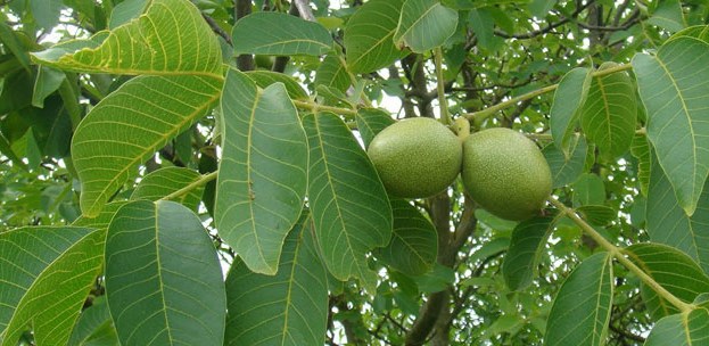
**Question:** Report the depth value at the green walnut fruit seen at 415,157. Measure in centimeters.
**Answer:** ~60.5 cm

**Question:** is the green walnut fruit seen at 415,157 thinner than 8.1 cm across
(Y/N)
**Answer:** Y

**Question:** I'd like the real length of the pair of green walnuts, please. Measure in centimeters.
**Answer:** ~9.8 cm

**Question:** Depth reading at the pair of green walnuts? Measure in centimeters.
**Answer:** ~62.9 cm

